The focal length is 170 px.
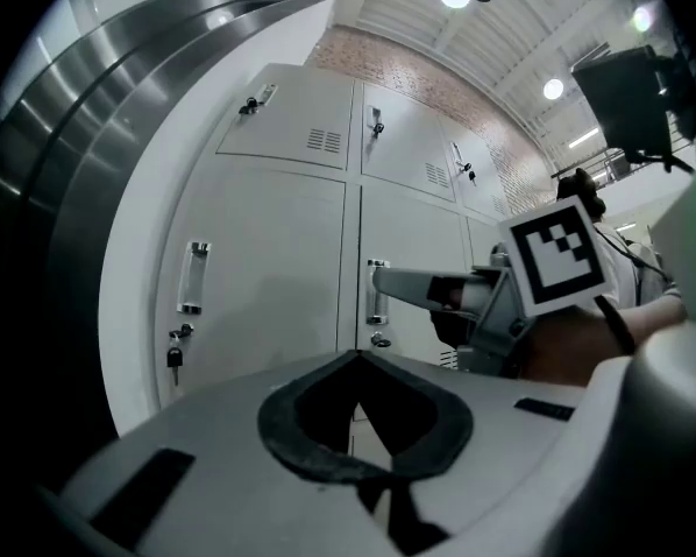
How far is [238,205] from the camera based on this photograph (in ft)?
0.797

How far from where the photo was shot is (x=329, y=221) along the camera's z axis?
0.921 ft

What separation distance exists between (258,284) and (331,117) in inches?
15.57

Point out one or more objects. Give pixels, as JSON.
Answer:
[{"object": "handle", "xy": [375, 295]}]

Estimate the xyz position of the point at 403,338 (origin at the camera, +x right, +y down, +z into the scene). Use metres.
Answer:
(0.094, 0.104, 0.285)

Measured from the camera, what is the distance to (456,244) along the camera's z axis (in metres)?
0.354

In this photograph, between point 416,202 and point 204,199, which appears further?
point 416,202

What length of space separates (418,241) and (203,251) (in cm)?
37.1

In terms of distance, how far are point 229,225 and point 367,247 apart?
223 mm

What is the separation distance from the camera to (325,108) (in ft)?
1.030

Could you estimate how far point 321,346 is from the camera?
249mm

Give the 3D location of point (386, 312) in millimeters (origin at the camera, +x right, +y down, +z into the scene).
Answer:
(64, 57, 284)

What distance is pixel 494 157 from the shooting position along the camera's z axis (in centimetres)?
133.2

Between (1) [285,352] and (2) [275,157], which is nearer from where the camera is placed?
(1) [285,352]

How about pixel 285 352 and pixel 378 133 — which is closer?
pixel 285 352

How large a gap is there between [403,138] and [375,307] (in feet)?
1.405

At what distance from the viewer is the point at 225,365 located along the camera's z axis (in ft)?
0.689

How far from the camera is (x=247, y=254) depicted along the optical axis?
23.9cm
